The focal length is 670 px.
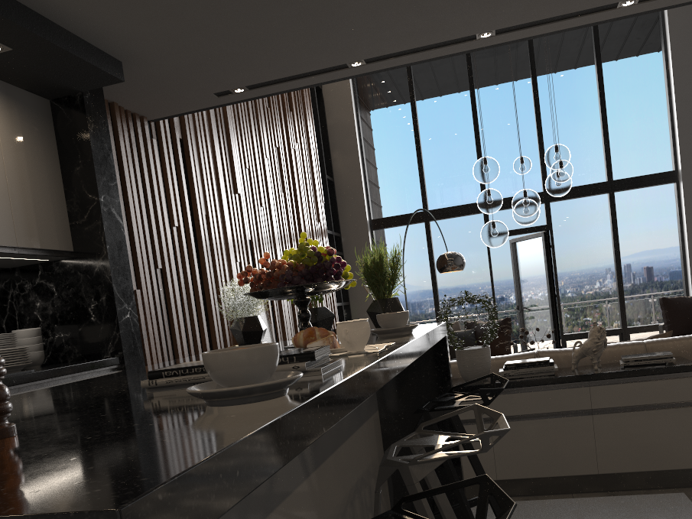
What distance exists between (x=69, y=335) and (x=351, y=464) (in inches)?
87.1

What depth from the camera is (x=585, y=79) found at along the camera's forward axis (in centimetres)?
979

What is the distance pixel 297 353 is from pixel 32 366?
9.43 ft

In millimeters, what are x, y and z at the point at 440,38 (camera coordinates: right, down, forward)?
(514, -1193, 3894)

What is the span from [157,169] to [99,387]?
3.33 meters

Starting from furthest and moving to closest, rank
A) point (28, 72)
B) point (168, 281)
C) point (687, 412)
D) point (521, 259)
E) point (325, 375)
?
point (521, 259), point (168, 281), point (687, 412), point (28, 72), point (325, 375)

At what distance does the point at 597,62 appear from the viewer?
31.7 ft

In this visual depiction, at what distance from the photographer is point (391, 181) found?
10367 mm

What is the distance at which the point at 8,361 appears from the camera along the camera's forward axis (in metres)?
3.13

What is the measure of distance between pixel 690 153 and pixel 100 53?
814 centimetres

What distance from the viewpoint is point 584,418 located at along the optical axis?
3784 mm

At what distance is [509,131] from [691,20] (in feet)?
8.43

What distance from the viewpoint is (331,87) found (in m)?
10.4

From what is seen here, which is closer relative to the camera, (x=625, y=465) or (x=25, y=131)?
(x=25, y=131)

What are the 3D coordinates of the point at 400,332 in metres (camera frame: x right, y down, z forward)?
(0.16, 0.22, 2.00)

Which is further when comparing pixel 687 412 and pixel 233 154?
pixel 233 154

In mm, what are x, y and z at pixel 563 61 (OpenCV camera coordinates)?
(3033, -2717, 9873)

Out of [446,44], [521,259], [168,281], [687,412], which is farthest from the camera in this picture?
[521,259]

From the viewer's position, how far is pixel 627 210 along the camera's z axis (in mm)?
9574

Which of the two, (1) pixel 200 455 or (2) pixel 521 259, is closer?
(1) pixel 200 455

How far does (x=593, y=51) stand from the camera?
979 centimetres

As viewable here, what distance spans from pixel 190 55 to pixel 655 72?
25.9ft

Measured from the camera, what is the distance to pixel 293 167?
7628 millimetres
